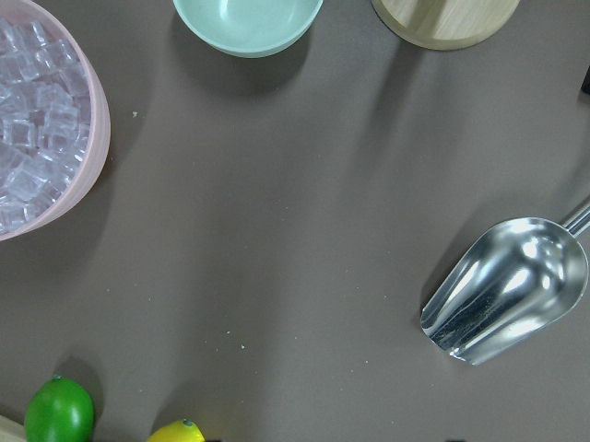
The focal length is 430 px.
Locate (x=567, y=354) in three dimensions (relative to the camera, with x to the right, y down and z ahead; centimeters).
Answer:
(25.3, 12.6, 39.5)

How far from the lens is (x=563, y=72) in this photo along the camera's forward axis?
1.315 feet

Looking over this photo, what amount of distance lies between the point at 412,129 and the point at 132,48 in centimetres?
28.2

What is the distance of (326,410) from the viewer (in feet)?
1.315

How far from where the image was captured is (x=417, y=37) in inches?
15.73

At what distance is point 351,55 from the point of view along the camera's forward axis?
0.408m

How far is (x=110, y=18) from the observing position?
417mm

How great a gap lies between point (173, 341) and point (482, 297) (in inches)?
11.31

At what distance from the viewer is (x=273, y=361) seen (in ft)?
1.324

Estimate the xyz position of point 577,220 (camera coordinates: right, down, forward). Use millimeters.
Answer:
(238, 1, 359)

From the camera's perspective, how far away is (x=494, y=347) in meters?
0.380

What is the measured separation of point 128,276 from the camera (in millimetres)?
410

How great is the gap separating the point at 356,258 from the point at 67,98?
0.288 meters

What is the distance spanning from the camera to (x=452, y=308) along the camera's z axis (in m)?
0.384

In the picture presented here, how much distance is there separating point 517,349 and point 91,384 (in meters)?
0.405

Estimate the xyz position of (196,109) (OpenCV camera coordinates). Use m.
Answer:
(-0.096, -0.107, 0.412)

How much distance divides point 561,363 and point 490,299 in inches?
3.96

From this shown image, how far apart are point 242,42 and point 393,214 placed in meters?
0.215
